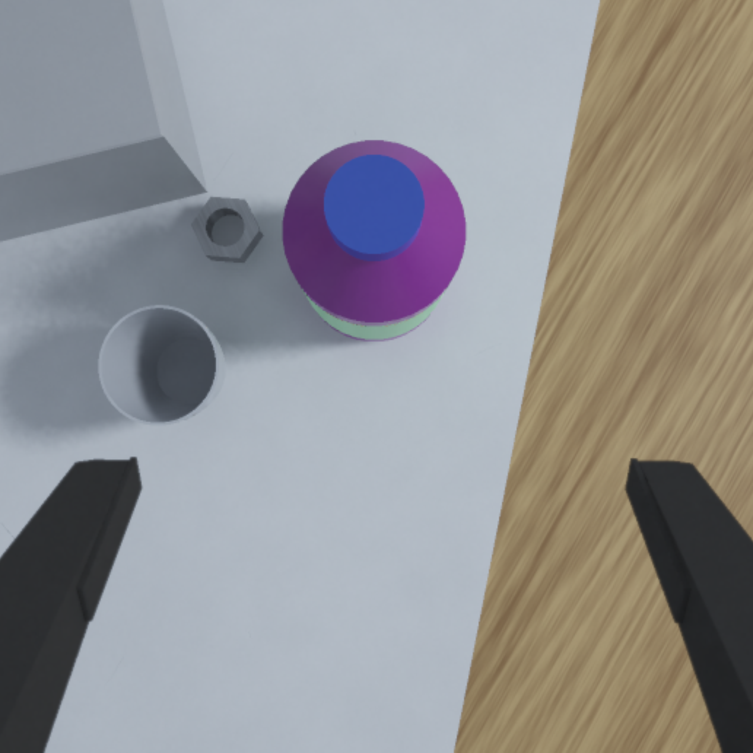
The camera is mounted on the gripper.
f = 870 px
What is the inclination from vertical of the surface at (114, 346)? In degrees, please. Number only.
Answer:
4
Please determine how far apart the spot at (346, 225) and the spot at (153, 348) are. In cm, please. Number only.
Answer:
14.7
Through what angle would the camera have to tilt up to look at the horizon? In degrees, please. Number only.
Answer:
88
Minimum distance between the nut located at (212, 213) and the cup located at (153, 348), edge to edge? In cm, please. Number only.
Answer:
3.2
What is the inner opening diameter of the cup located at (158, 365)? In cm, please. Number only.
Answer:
4.3
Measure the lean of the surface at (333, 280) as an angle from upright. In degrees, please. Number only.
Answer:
36
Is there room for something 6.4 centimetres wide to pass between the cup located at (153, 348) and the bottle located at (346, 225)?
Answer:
no
